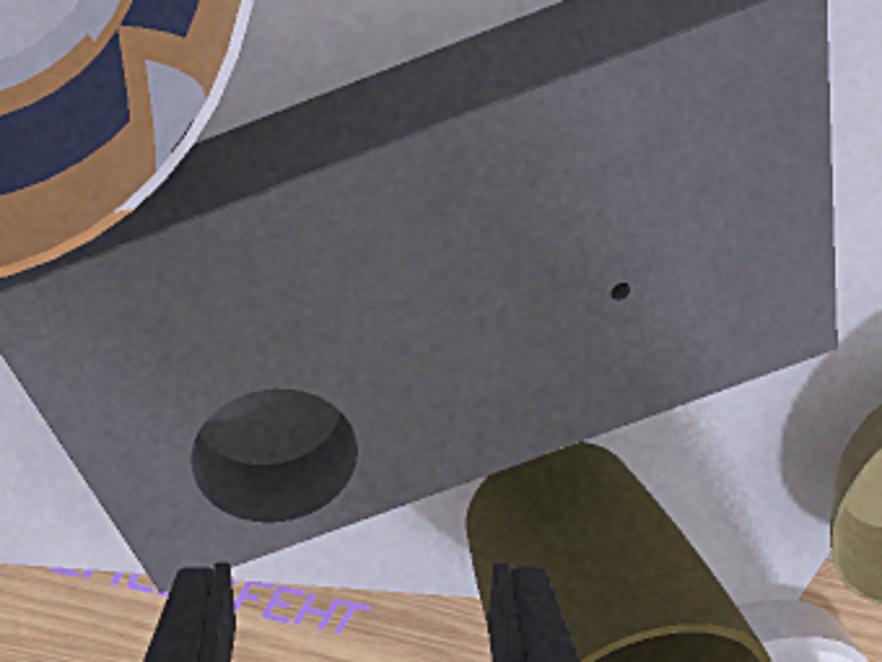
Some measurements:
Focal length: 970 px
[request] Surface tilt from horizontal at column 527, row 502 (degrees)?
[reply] 85 deg.
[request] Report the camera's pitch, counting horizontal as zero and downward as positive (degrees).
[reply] 57 deg.
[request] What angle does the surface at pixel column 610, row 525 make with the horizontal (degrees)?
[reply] 86 deg.
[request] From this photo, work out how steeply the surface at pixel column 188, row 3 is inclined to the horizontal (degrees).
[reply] 66 deg.
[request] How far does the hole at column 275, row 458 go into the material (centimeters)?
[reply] 2.2 cm.
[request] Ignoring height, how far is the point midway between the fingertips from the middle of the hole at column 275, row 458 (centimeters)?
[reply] 2.4 cm.
